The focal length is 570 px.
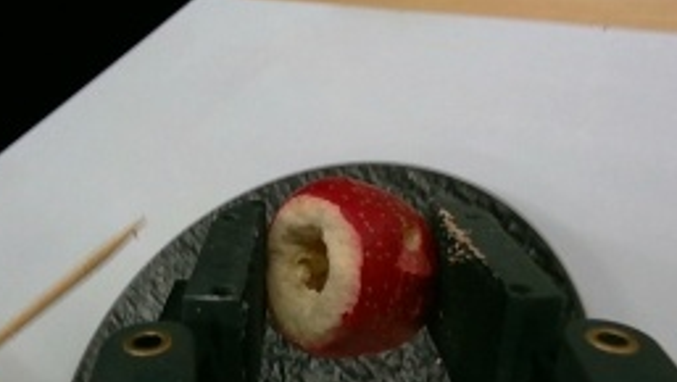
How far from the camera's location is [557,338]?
73 mm

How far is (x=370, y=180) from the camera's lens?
0.892 ft

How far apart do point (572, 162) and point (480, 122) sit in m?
0.055

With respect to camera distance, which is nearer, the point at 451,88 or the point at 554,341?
the point at 554,341

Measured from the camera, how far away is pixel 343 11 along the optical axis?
17.60 inches

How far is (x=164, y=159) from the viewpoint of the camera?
39.2 cm

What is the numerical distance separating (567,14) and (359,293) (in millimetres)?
340

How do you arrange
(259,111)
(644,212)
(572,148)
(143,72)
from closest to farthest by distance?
(644,212) < (572,148) < (259,111) < (143,72)

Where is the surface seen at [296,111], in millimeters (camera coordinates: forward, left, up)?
(375, 28, 52)

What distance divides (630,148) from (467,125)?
0.079 metres

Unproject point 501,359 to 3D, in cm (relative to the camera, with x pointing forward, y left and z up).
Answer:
(7.5, -2.1, -2.2)

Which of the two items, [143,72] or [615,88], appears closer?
[615,88]

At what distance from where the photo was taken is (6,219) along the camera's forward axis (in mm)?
411

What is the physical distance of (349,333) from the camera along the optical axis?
89 millimetres

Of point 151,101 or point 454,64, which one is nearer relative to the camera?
point 454,64

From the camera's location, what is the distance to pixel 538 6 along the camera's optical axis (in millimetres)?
387

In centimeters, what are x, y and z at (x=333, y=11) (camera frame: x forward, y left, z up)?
(45.4, 0.5, 14.1)

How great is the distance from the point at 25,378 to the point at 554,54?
1.095 ft

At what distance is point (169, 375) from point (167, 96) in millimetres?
426

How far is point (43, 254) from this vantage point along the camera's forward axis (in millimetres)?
364

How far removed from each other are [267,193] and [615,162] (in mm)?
160

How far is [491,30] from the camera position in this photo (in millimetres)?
358

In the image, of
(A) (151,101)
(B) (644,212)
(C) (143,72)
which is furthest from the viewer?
(C) (143,72)
